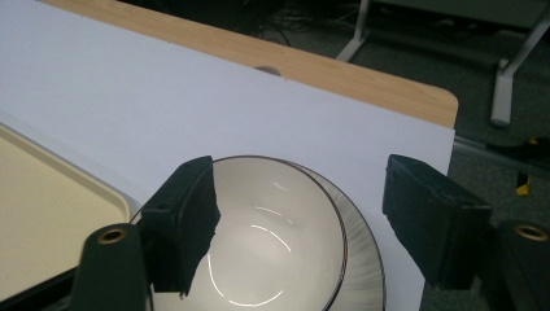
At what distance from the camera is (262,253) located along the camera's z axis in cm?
20.8

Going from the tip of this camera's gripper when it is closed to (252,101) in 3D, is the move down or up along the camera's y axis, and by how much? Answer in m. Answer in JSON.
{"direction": "up", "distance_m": 0.070}

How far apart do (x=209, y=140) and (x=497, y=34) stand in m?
2.059

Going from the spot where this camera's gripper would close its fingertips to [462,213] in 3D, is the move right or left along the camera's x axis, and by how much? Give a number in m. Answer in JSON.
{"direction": "right", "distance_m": 0.034}

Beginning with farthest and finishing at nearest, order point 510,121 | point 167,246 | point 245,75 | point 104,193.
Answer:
1. point 510,121
2. point 245,75
3. point 104,193
4. point 167,246

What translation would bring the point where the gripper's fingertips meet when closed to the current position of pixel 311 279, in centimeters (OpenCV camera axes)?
(1.6, 7.5, 7.2)

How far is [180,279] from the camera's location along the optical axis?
0.228 feet

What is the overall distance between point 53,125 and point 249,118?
0.737ft

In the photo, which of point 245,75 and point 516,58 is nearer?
point 245,75

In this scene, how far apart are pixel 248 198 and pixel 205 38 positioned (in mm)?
362

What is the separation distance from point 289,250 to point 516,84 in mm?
1699

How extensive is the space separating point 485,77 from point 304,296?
1.677 metres

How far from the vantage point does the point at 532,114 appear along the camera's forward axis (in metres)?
1.238

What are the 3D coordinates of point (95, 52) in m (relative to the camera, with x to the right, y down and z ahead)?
(-0.266, -0.153, 0.416)

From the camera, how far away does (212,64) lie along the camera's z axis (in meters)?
0.386

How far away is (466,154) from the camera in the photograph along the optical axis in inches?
43.95

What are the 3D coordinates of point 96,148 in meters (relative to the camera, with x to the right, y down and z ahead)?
(-0.187, -0.007, 0.296)

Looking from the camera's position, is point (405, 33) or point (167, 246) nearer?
point (167, 246)

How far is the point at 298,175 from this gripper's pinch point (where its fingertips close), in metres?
0.071

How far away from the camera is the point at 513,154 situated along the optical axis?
108.4cm

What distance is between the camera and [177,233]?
6.7 centimetres

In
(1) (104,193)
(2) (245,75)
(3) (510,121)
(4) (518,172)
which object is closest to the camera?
(1) (104,193)

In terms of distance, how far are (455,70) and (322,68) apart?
1382 millimetres

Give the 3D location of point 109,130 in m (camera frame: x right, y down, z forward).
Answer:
(-0.184, -0.028, 0.312)

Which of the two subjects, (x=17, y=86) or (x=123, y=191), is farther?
(x=17, y=86)

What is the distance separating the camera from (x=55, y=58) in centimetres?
40.8

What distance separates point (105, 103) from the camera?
0.342 m
